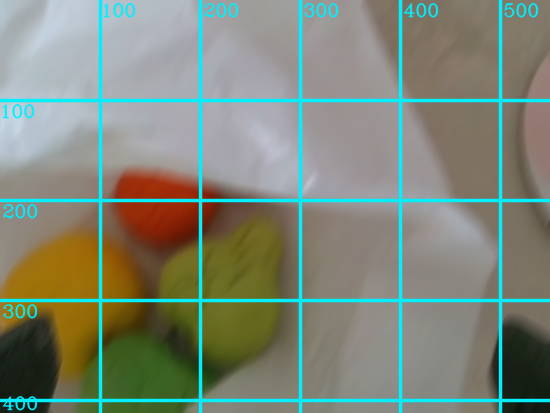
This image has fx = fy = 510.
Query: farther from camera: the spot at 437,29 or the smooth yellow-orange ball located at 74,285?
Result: the spot at 437,29
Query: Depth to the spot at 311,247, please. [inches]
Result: 12.5 inches
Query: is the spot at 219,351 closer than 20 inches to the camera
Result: yep
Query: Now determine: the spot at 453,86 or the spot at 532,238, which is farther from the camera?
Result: the spot at 453,86
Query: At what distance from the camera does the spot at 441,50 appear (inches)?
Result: 14.0 inches
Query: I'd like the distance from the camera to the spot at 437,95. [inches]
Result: 13.4 inches
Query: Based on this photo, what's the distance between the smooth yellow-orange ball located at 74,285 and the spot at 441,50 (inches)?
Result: 11.2 inches
